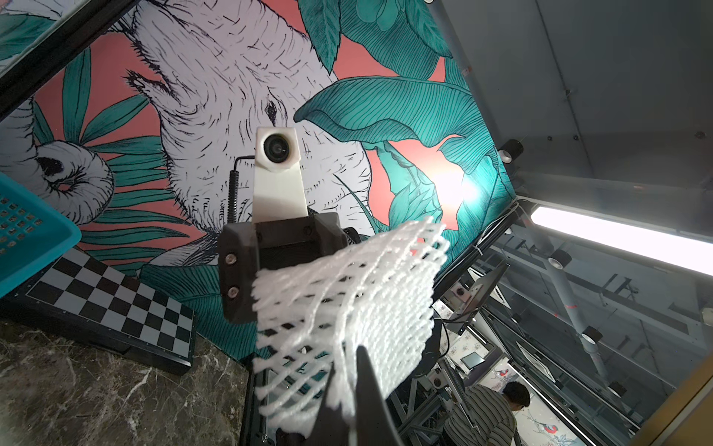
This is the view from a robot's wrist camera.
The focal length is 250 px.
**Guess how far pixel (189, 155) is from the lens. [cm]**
58.0

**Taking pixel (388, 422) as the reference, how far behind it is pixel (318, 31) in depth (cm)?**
52.8

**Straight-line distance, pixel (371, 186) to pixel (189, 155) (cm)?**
45.2

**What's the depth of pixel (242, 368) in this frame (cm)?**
64.1

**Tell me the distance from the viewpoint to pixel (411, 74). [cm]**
65.3

